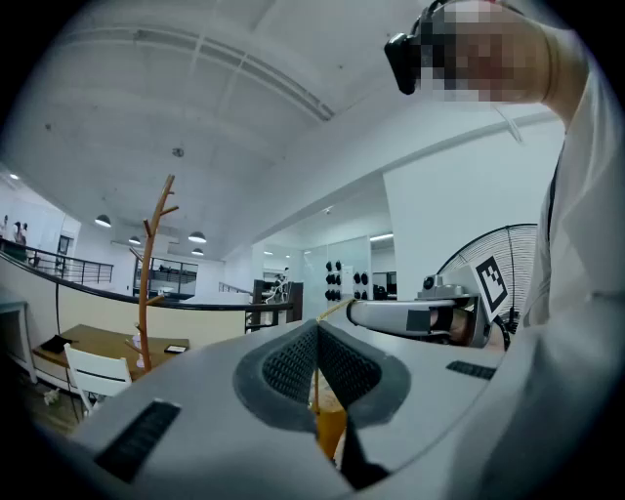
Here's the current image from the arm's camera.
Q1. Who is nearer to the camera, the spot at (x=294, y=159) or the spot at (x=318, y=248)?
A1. spot at (x=294, y=159)

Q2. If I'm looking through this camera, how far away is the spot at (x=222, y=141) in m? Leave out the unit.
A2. 2.10

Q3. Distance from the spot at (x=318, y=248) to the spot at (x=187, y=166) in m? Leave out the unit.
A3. 4.12

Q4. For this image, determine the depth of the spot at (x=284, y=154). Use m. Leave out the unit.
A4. 2.55

